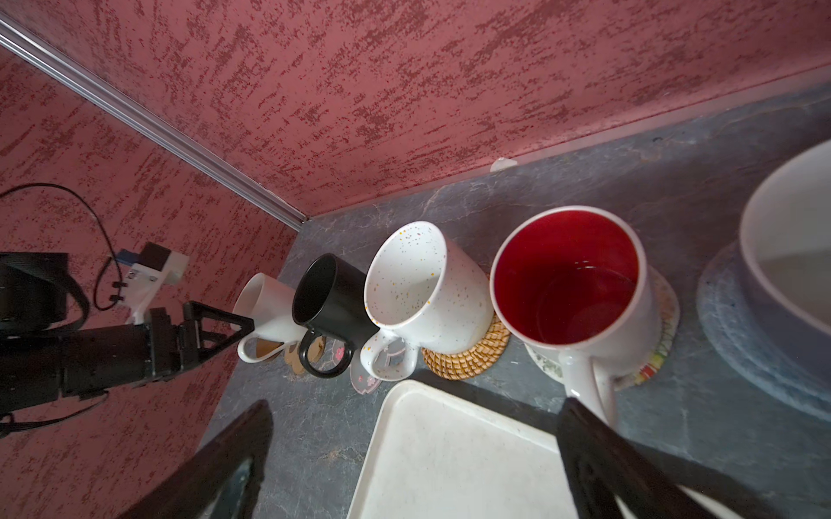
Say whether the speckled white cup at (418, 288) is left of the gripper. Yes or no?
No
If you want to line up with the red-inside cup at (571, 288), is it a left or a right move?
Right
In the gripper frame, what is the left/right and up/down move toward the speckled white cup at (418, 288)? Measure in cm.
1.2 centimetres to the right, 8.4 centimetres down
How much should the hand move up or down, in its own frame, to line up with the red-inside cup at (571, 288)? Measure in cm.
4.3 centimetres down
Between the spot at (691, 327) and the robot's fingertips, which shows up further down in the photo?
The robot's fingertips
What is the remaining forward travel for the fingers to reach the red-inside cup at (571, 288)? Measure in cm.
13.5 centimetres
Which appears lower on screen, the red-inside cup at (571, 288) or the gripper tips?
The gripper tips
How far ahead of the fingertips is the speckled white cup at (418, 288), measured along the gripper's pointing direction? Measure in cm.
19.8 centimetres
